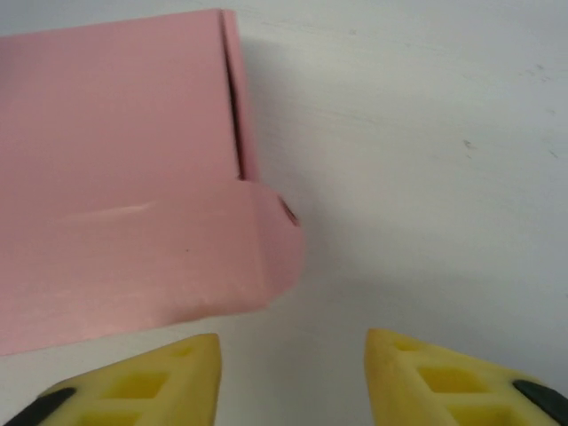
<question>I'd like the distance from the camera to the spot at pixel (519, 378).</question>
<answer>around 6.5 cm</answer>
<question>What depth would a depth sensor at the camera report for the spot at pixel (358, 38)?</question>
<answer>around 20.1 cm</answer>
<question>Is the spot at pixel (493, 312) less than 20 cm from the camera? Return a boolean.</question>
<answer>true</answer>
